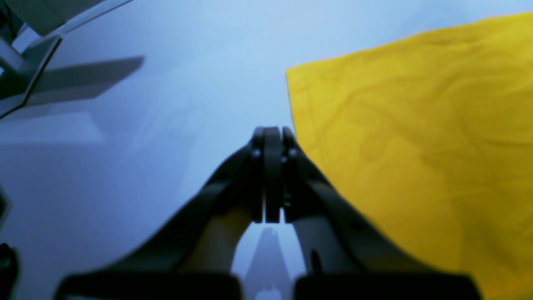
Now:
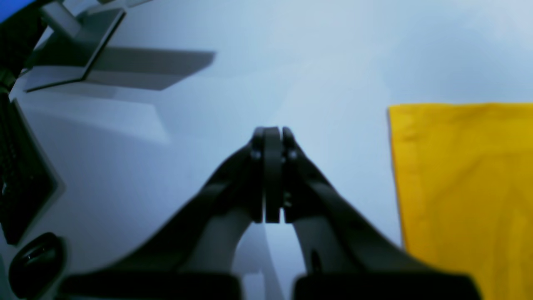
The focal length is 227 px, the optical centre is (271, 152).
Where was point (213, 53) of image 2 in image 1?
[141, 58]
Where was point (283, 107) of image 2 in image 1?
[202, 88]
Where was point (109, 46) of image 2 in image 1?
[46, 70]
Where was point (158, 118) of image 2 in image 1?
[92, 123]
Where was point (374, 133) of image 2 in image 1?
[275, 93]
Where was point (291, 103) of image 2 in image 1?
[209, 84]
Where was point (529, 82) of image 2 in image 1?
[385, 30]
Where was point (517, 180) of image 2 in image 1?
[380, 103]
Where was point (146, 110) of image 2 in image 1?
[81, 118]
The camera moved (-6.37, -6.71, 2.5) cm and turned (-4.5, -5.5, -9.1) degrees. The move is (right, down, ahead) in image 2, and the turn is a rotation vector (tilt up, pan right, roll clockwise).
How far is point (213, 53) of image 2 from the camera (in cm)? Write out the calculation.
Same point in image 1: (141, 58)
Lens distortion: small
Without the rotation = (141, 58) rotated by (4.5, 5.5, 9.1) degrees = (181, 24)
Shift in x = 181 - 213 = -32 px
Pixels from centre = 181 - 271 = -90 px
Depth = (focal length * move right - pixels from centre * move ahead) / shift = (227 * (-6.37) - (-90) * 2.5) / (-32) = (-1445.99 - (-225)) / (-32) = -1220.99 / (-32) = 38.2 cm
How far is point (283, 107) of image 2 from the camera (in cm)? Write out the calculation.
Same point in image 1: (202, 88)
Lens distortion: small
Without the rotation = (202, 88) rotated by (4.5, 5.5, 9.1) degrees = (236, 61)
Shift in x = 236 - 283 = -47 px
Pixels from centre = 236 - 271 = -35 px
Depth = (focal length * move right - pixels from centre * move ahead) / shift = (227 * (-6.37) - (-35) * 2.5) / (-47) = (-1445.99 - (-87.5)) / (-47) = -1358.49 / (-47) = 28.9 cm
